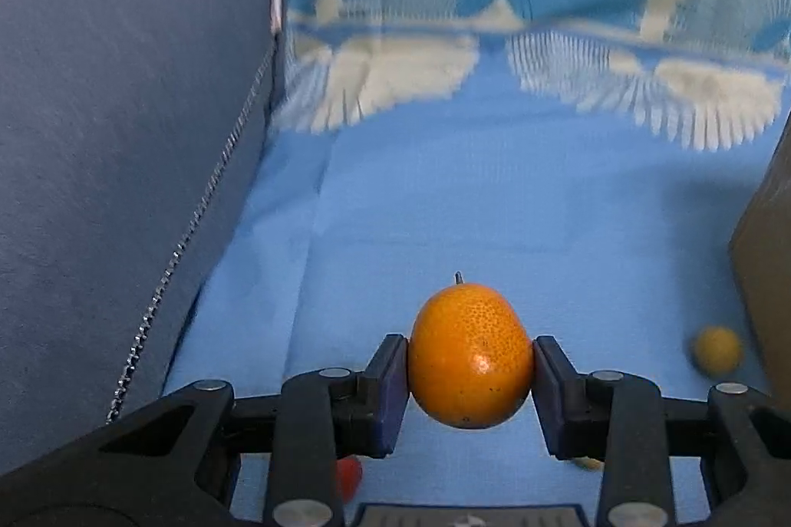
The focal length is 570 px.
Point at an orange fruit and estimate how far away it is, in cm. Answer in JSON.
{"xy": [470, 347], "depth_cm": 13.7}
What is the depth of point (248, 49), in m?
0.380
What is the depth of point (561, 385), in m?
0.111
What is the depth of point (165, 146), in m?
0.267
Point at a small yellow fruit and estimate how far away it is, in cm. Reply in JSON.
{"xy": [717, 347], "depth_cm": 28.7}
